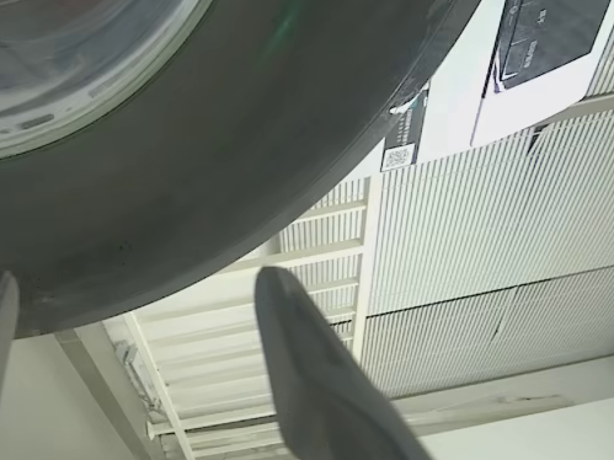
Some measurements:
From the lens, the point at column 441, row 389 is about 9.9 feet away.
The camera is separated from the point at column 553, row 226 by 7.7 feet.
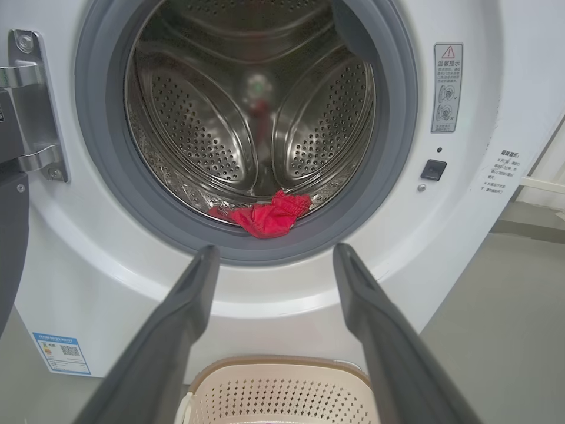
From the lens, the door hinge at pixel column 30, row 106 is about 0.8 feet away.
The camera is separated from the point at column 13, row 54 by 0.8 feet.
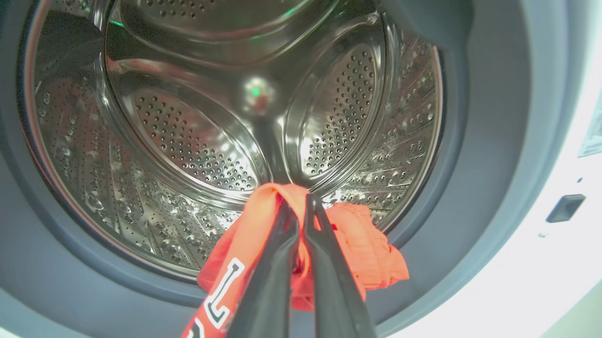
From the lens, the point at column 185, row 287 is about 0.8 feet away.
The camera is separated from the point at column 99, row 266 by 0.7 feet.
